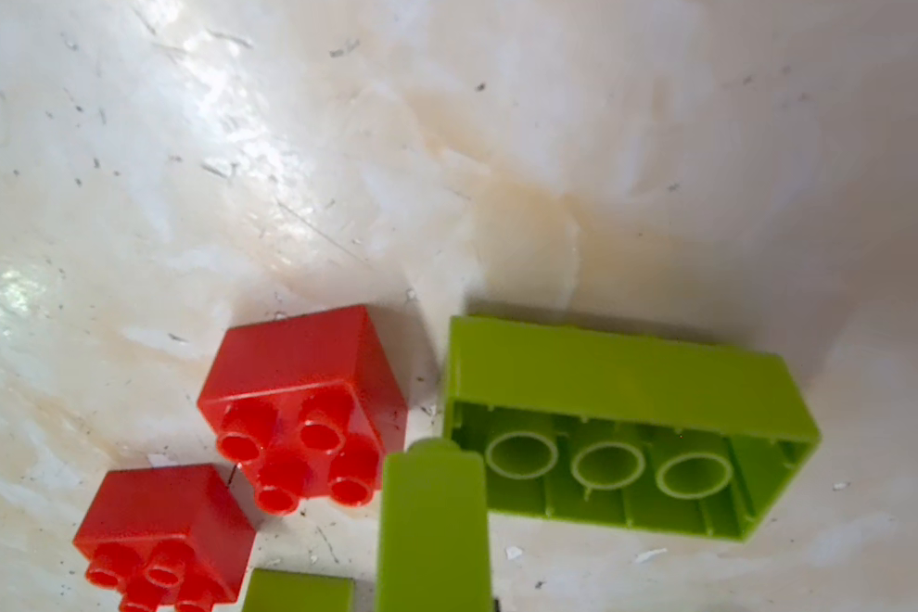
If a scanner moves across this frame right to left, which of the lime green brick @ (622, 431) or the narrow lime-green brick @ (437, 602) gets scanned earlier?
the lime green brick
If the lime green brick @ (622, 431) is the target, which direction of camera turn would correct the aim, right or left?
right
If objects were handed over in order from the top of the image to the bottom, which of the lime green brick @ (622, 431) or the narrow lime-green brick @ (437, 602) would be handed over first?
the lime green brick
